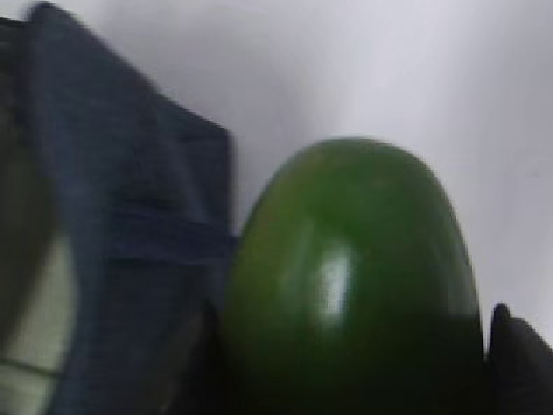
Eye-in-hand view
Please tell me the depth of the cucumber at column 356, row 372 as seen from the camera. (Unit: mm) Digits only.
Answer: 103
